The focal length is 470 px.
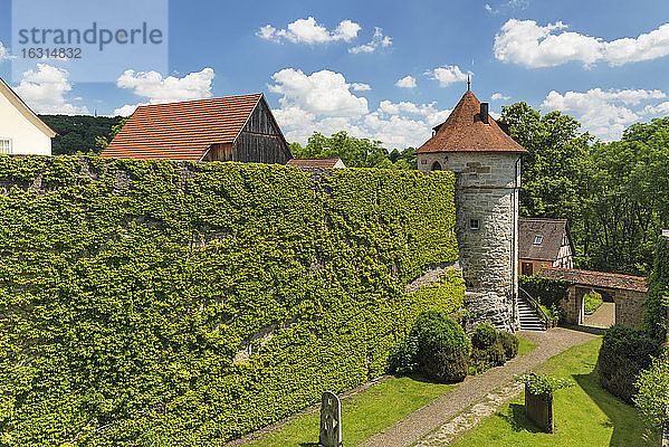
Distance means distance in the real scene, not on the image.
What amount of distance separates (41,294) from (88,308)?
91 centimetres

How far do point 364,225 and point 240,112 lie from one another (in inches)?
349

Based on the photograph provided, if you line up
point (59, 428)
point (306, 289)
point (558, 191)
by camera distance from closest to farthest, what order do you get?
point (59, 428)
point (306, 289)
point (558, 191)

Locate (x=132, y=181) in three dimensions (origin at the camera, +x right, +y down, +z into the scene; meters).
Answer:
(-4.42, -0.92, 10.26)

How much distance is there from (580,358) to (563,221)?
573 inches

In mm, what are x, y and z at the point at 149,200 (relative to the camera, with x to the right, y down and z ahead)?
(-4127, -510, 10450)

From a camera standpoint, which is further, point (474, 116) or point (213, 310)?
point (474, 116)

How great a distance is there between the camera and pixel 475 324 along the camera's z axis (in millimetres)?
20587

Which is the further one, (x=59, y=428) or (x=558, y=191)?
(x=558, y=191)

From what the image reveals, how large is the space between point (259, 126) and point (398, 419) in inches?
552

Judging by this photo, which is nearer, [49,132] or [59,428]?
[59,428]

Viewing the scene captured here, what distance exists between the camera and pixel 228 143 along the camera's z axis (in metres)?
19.6

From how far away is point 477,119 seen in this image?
67.0 feet

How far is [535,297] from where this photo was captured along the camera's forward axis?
25.3m

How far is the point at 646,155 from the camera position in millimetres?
34693

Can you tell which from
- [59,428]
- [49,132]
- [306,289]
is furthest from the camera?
[49,132]

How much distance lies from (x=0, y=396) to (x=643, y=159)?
4102 cm

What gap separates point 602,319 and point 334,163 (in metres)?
22.4

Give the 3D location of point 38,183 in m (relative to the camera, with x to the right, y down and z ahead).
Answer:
(-5.77, -0.77, 9.15)

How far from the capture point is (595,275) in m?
24.1

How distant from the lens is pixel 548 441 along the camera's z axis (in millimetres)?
12010

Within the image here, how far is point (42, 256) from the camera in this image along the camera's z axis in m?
9.12

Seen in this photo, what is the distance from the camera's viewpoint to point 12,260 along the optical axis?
8843 millimetres
